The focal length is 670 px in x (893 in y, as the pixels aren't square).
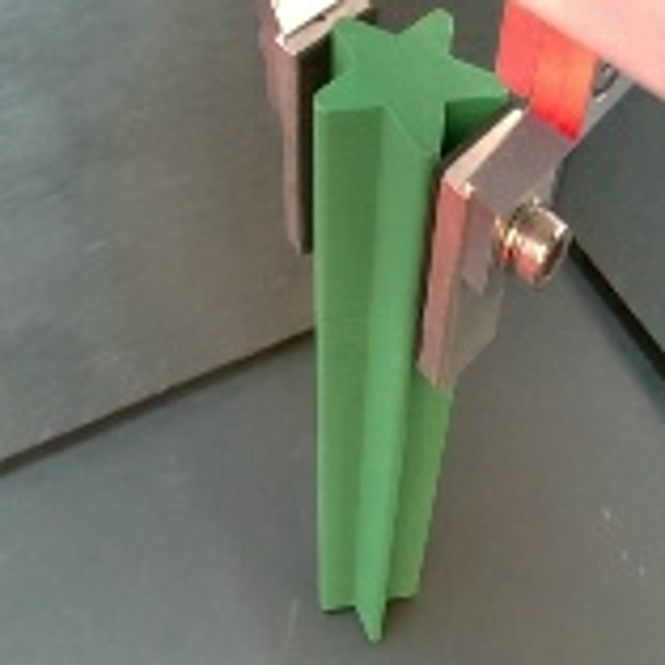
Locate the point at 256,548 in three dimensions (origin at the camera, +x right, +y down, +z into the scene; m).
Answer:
(-0.028, 0.060, 0.244)

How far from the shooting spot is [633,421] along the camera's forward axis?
0.880ft

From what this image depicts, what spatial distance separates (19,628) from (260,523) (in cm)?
9.0

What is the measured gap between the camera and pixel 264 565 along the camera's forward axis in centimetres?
24.0

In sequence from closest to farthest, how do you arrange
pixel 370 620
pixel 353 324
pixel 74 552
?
1. pixel 353 324
2. pixel 370 620
3. pixel 74 552

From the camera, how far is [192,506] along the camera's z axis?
25.5 centimetres

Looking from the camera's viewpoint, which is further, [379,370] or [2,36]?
[2,36]

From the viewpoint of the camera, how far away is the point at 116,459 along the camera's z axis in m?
0.268

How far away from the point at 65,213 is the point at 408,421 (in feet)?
0.557

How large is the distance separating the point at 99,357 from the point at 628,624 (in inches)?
8.41

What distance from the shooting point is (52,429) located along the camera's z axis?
26.5 centimetres

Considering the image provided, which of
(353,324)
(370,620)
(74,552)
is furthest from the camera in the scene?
(74,552)

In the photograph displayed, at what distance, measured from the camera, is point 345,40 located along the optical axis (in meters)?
0.133

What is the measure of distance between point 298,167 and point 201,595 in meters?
0.139

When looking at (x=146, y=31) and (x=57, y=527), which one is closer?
(x=57, y=527)

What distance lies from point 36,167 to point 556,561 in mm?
227

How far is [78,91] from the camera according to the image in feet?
0.872

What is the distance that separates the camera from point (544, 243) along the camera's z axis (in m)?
0.104

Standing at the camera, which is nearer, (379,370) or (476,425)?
(379,370)

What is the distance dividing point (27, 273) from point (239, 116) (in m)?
0.097

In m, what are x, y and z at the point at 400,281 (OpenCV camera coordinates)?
(0.014, -0.007, 0.134)

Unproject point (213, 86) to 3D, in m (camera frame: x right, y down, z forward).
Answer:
(-0.048, -0.075, 0.280)

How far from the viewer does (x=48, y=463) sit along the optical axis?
26.8 cm
